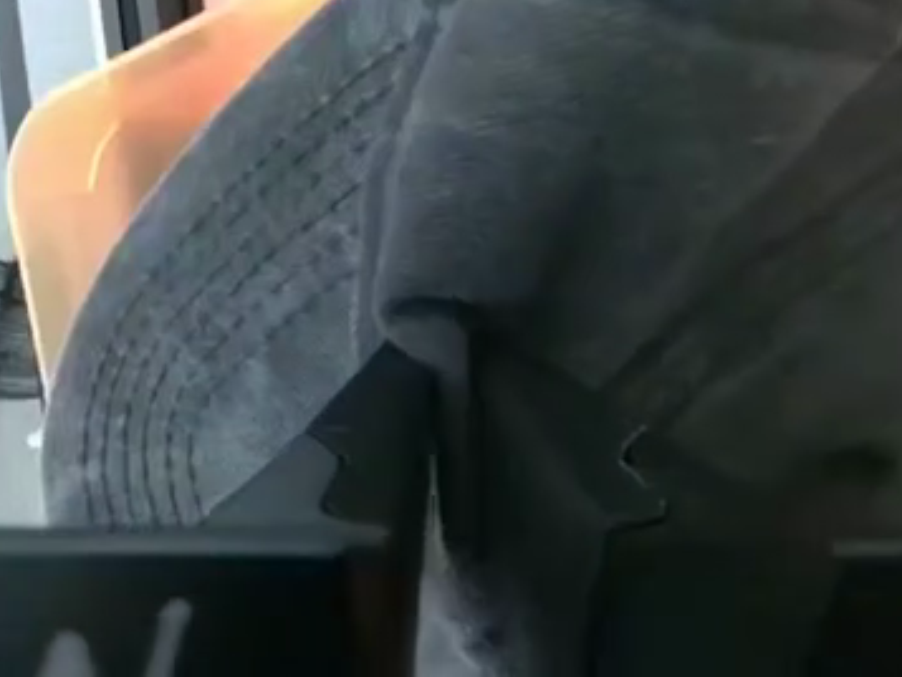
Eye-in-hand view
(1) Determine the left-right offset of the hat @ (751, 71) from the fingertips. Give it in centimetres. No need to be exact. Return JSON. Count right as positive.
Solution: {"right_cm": 3}
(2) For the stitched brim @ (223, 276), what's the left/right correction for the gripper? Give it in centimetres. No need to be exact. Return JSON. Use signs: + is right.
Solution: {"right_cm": -3}
